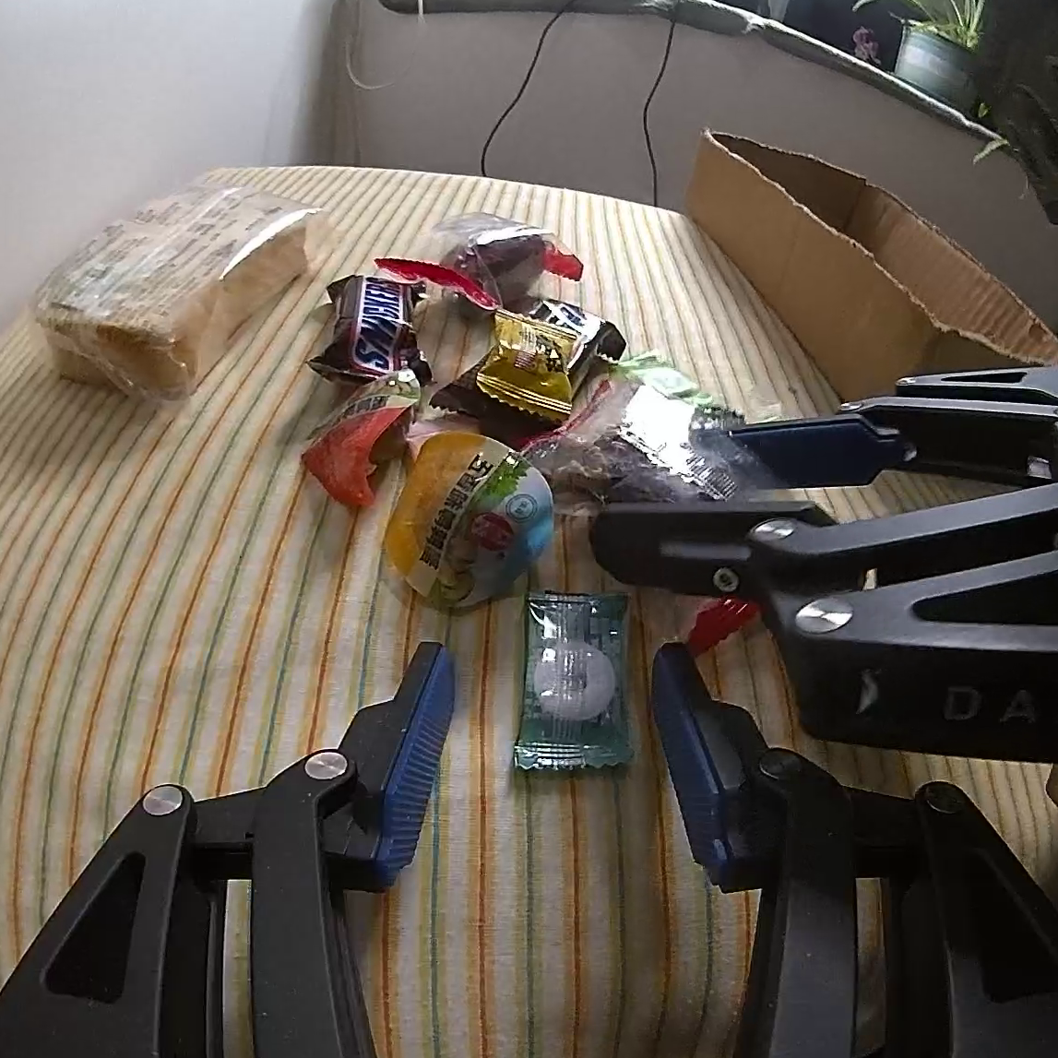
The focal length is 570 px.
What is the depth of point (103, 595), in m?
0.112
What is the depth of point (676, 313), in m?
0.249
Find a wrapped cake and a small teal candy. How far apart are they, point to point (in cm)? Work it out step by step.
Wrapped cake: pixel (178, 296), depth ≈ 15.0 cm
Small teal candy: pixel (572, 683), depth ≈ 12.1 cm
Gap in the image plane ≈ 17.0 cm
Depth gap = 15.0 − 12.1 = 2.9 cm
Total distance = √(gap in the image plane² + depth gap²) = √(17.0² + 2.9²) = 17.2 cm
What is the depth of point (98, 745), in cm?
8.9
